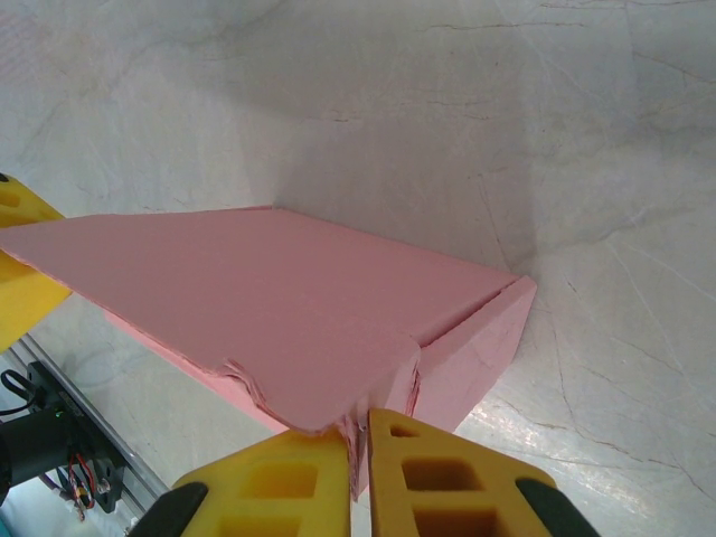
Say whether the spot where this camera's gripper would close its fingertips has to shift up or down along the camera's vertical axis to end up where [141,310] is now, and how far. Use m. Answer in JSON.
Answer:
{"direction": "up", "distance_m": 0.025}

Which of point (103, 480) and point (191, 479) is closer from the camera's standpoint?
point (191, 479)

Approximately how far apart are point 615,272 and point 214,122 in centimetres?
24.5

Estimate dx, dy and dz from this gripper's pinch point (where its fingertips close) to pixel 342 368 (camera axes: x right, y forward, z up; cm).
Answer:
(-0.4, -0.1, 1.5)

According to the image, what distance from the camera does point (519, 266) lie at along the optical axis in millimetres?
187

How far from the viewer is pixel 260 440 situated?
30.0 cm

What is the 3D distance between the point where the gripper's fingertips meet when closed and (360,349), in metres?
0.019

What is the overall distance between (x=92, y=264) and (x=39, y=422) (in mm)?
423

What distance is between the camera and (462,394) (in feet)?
0.466

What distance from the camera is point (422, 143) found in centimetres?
20.5

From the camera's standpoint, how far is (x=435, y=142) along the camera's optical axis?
0.659 ft

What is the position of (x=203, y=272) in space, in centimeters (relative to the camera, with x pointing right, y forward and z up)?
(-4.6, 13.5, -0.1)

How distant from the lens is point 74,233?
15.8 cm

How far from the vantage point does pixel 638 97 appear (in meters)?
0.155

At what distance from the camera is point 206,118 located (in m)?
0.290

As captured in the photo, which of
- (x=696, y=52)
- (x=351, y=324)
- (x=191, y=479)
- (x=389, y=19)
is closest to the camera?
(x=191, y=479)

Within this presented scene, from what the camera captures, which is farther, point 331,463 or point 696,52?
point 696,52

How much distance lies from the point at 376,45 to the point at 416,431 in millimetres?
191

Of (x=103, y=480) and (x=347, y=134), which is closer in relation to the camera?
(x=347, y=134)

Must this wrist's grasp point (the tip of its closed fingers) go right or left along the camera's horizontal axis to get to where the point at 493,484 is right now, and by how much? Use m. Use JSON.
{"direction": "right", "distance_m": 0.018}

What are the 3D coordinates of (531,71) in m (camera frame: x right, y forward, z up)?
(0.071, 0.174, 0.079)

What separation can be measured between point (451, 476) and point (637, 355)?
13.2 centimetres

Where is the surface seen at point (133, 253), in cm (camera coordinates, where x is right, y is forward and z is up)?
(-7.2, 14.4, 0.5)

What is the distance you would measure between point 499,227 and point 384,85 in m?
0.089

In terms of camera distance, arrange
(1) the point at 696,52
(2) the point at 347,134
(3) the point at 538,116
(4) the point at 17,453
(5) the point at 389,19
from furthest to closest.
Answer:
(4) the point at 17,453 > (2) the point at 347,134 > (5) the point at 389,19 > (3) the point at 538,116 > (1) the point at 696,52

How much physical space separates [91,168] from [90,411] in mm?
248

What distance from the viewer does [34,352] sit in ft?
1.719
